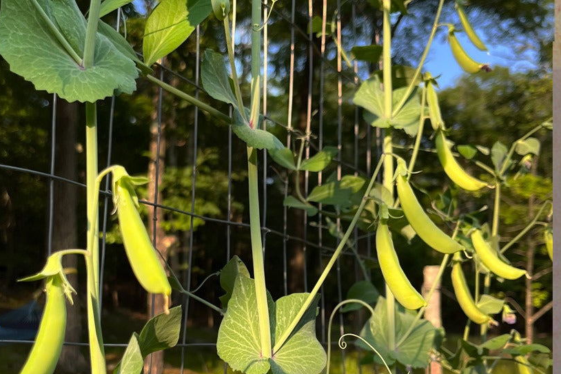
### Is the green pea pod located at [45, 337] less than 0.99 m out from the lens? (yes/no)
yes

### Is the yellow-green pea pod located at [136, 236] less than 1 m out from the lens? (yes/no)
yes

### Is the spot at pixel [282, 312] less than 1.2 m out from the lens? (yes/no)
yes

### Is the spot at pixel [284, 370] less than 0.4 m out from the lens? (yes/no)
no

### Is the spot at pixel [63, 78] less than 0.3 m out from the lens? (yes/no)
no

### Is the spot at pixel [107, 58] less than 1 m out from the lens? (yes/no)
yes

